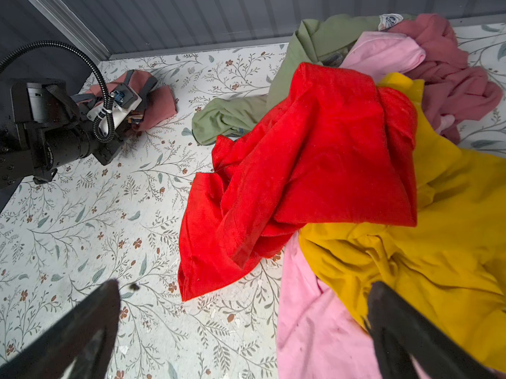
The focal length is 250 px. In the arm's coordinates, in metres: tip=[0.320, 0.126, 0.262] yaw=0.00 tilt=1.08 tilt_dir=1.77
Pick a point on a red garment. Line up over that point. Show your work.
Red garment: at (322, 163)
Where the gripper would land: (313, 314)
Gap right in the picture ≈ 0.040 m
Gap up in the picture ≈ 0.108 m
Picture right, in the arm's axes = (cos(yaw), sin(yaw)) = (cos(0.00), sin(0.00)) = (1.000, 0.000)
Picture up, in the arm's axes = (-sin(yaw), cos(yaw)) = (0.000, 1.000)
Move = gap right × picture right + gap up × picture up = 0.040 × (1.000, 0.000) + 0.108 × (0.000, 1.000) = (0.040, 0.108) m
New position = tip + move = (0.320, 0.126) + (0.040, 0.108) = (0.360, 0.234) m
Length of the move = √(0.040² + 0.108²) = 0.115 m
Lined up to begin with (within 0.02 m)? 0.115 ≥ 0.02, so no
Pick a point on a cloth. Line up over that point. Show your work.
Cloth: at (505, 232)
Where the gripper would land: (313, 314)
Gap right in the picture ≈ 0.173 m
Gap up in the picture ≈ 0.049 m
Picture right, in the arm's axes = (cos(yaw), sin(yaw)) = (cos(0.00), sin(0.00)) = (1.000, 0.000)
Picture up, in the arm's axes = (-sin(yaw), cos(yaw)) = (0.000, 1.000)
Move = gap right × picture right + gap up × picture up = 0.173 × (1.000, 0.000) + 0.049 × (0.000, 1.000) = (0.173, 0.049) m
New position = tip + move = (0.320, 0.126) + (0.173, 0.049) = (0.493, 0.175) m
Length of the move = √(0.173² + 0.049²) = 0.180 m
Lined up to begin with (within 0.02 m)? 0.180 ≥ 0.02, so no
